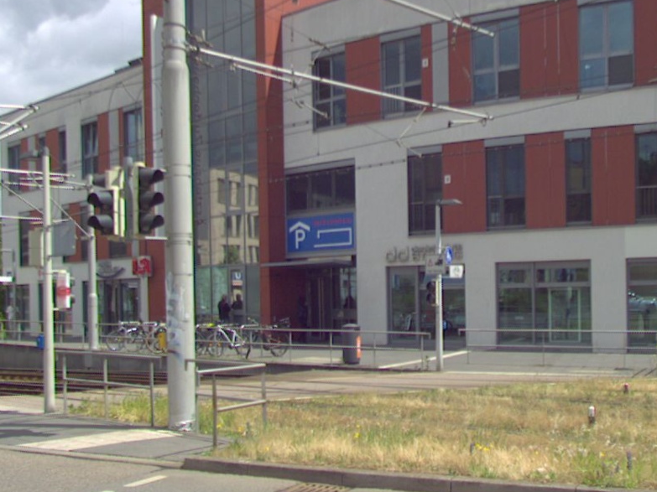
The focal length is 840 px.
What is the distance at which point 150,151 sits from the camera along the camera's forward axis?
36.4 m

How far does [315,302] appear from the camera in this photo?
32.8 metres

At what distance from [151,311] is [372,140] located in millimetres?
13010

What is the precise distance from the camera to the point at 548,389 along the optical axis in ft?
48.6

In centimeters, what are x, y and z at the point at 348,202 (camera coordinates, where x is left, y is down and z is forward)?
(-73, -149, 3022)

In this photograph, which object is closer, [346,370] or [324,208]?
[346,370]

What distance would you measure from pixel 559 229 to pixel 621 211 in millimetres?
1871

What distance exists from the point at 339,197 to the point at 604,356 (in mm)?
11179

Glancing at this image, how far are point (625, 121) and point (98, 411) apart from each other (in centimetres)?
1866

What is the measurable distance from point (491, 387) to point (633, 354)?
11352 millimetres

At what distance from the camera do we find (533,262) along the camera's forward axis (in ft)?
85.6

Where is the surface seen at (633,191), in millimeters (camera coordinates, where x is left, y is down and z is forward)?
(-9082, -1568, 24925)

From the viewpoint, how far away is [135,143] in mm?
39196

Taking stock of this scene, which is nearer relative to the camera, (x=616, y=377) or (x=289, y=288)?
(x=616, y=377)

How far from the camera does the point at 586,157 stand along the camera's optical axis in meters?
25.5

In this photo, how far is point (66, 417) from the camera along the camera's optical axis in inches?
485

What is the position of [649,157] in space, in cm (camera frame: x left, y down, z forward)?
(-961, -255, 2499)

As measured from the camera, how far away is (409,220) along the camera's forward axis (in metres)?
28.5

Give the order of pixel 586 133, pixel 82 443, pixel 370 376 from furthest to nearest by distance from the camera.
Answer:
pixel 586 133
pixel 370 376
pixel 82 443

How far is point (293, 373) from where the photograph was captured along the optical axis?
2241cm

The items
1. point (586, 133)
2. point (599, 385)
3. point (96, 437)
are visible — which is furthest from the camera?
point (586, 133)

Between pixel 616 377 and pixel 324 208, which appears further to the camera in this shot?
pixel 324 208

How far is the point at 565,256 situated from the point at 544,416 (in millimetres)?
15690
